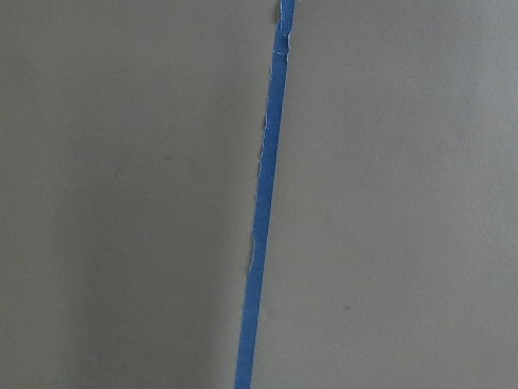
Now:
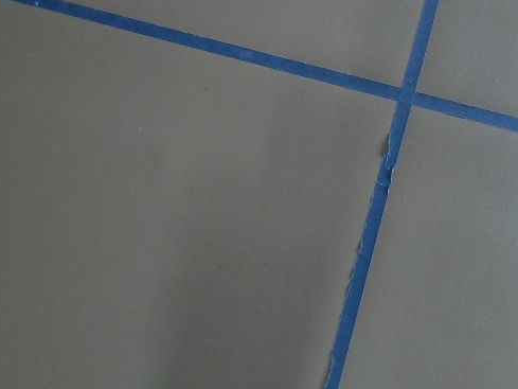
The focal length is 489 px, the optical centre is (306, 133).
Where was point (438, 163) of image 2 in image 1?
[336, 21]
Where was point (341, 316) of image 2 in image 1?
[257, 196]
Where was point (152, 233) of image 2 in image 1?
[36, 147]
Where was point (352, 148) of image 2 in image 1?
[241, 19]
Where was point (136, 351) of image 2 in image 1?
[46, 270]
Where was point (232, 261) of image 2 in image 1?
[131, 161]
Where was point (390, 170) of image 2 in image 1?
[286, 36]
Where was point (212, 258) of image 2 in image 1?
[108, 161]
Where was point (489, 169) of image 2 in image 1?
[392, 18]
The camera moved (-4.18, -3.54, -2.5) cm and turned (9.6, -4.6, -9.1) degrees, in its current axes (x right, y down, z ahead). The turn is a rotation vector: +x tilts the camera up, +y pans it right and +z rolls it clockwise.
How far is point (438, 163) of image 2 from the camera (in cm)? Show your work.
Same point in image 1: (336, 21)
Lens distortion: small
With the camera's turn undone = (336, 21) rotated by (-9.6, 4.6, 9.1) degrees = (385, 113)
Parallax in x = 385 - 438 = -53 px
Pixels from centre = 385 - 306 = 79 px
Depth = (focal length * move right - pixels from centre * move ahead) / parallax = (489 * (-4.18) - 79 * (-2.5)) / (-53) = (-2044.02 - (-197.5)) / (-53) = -1846.52 / (-53) = 34.8 cm
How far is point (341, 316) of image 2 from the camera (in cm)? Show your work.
Same point in image 1: (257, 196)
Lens distortion: small
With the camera's turn undone = (257, 196) rotated by (-9.6, 4.6, 9.1) degrees = (279, 275)
Parallax in x = 279 - 341 = -62 px
Pixels from centre = 279 - 306 = -27 px
Depth = (focal length * move right - pixels from centre * move ahead) / parallax = (489 * (-4.18) - (-27) * (-2.5)) / (-62) = (-2044.02 - 67.5) / (-62) = -2111.52 / (-62) = 34.1 cm
